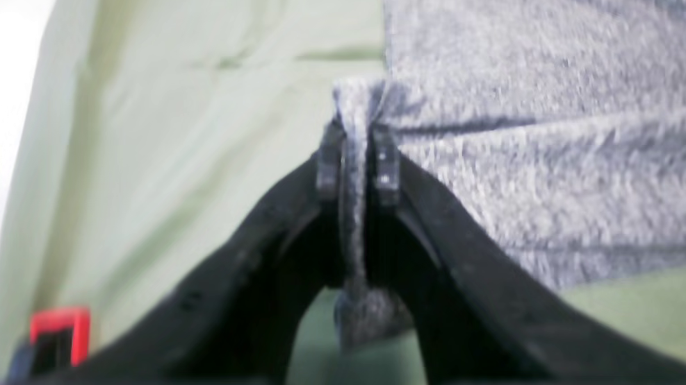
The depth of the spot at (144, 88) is 25.4 cm.
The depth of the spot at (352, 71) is 24.5 cm.
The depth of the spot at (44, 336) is 21.9 cm.
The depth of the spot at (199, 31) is 26.0 cm.
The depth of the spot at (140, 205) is 23.7 cm.
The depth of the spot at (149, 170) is 24.1 cm.
